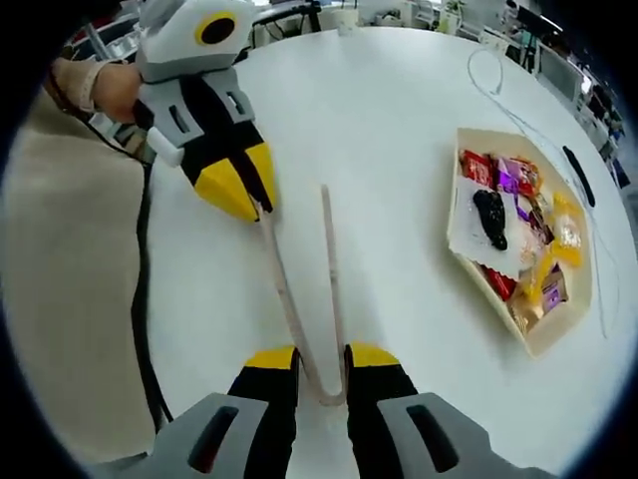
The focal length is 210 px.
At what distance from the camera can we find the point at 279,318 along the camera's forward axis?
143 mm

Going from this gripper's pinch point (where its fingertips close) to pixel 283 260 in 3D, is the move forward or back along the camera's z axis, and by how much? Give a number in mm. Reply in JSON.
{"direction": "forward", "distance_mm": 29}

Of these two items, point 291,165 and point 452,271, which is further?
point 291,165

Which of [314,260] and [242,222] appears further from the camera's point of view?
[242,222]

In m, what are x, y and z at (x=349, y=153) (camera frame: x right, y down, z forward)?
(0.025, -0.087, 0.182)

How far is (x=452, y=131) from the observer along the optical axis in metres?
0.177

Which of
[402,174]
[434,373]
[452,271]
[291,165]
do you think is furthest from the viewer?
[291,165]

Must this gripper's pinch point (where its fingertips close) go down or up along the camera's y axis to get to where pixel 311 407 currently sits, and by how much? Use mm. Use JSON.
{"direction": "down", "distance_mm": 57}

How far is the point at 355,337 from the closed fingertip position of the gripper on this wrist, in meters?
0.012

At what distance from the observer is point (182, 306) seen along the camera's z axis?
15.7 cm

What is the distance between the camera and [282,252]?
6.26 inches

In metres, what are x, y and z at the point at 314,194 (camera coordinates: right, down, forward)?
(-0.007, -0.044, 0.172)

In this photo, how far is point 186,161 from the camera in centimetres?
10.0

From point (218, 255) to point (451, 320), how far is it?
0.626 feet

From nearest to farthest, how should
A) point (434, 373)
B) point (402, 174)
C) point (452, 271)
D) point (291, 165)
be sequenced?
point (434, 373) < point (452, 271) < point (402, 174) < point (291, 165)

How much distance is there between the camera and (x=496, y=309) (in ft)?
0.353

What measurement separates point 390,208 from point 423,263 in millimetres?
50

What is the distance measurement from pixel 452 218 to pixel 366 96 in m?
0.200

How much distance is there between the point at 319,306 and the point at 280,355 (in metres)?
0.054

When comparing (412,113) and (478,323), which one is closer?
(478,323)

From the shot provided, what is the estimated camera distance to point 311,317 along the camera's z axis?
0.140 meters

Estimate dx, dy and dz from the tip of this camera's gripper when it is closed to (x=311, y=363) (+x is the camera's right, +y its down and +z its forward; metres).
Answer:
(-0.019, 0.024, 0.000)

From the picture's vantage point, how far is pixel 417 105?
19.8cm

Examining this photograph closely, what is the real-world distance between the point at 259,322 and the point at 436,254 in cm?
13.9

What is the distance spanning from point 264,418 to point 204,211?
195 mm

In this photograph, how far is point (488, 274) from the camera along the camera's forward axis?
0.383 feet

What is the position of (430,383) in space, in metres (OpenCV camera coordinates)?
(0.075, 0.095, 0.110)
